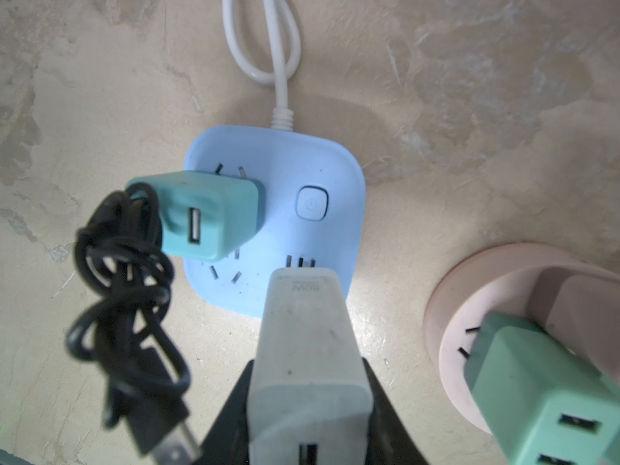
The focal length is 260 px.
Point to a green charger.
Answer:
(534, 382)

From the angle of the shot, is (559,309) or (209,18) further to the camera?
(209,18)

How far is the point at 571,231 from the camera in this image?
0.144m

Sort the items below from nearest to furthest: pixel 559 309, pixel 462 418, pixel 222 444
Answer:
pixel 222 444 → pixel 559 309 → pixel 462 418

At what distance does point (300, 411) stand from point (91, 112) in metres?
0.209

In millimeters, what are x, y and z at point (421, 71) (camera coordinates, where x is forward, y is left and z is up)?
(136, -58, 78)

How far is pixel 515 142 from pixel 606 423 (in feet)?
0.375

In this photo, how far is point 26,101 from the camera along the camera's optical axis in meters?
0.173

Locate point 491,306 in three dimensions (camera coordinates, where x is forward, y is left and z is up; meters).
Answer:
(0.131, -0.090, -0.034)

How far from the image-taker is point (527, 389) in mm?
99

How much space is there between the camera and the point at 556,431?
92mm

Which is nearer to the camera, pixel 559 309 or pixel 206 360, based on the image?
pixel 559 309

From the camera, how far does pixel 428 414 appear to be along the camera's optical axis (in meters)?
0.186

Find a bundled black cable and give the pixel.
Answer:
(119,281)

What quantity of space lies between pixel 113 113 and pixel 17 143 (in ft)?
0.277

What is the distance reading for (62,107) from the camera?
17.0 centimetres

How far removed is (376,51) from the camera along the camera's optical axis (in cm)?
13.7

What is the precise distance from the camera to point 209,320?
0.194 meters

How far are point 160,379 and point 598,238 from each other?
20.8cm
